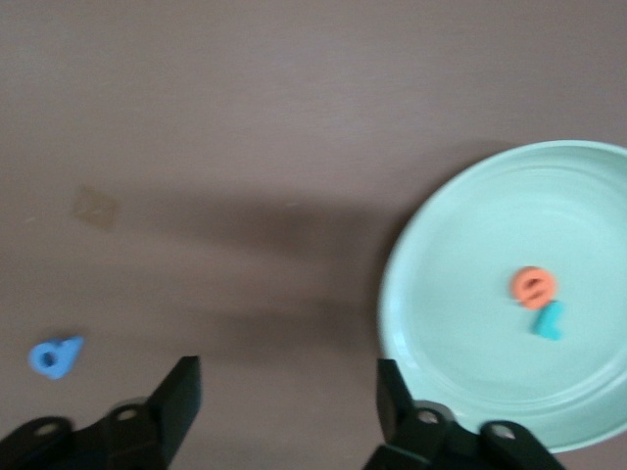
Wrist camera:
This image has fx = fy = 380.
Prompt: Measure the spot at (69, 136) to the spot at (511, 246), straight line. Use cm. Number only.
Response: 28.8

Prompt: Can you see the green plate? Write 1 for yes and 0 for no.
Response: 1

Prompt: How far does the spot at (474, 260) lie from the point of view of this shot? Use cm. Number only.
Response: 23.9

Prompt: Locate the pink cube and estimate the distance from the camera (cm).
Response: not in this picture

